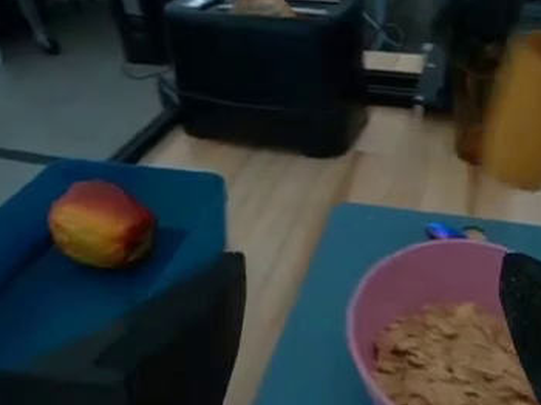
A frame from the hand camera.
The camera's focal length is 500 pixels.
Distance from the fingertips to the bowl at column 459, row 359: 23.7 centimetres.
